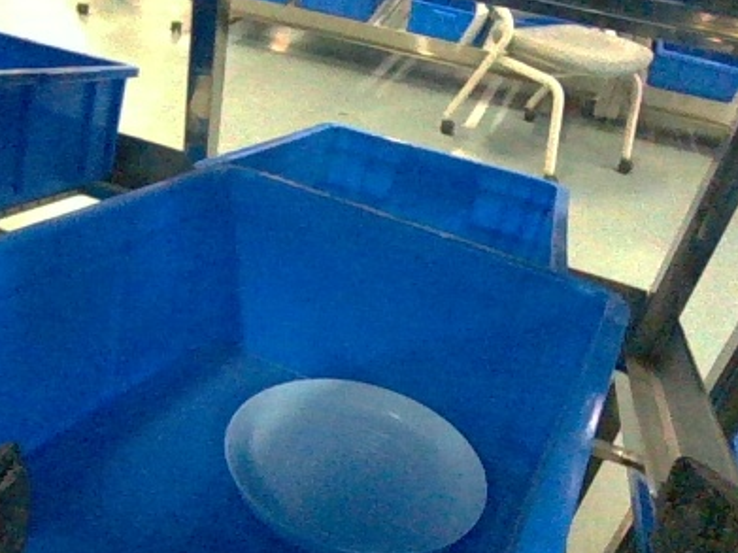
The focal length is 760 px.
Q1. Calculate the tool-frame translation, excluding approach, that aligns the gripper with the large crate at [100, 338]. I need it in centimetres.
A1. Left: 13.5 centimetres / down: 21.6 centimetres

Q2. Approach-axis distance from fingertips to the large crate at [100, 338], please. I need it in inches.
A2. Around 14.4 inches

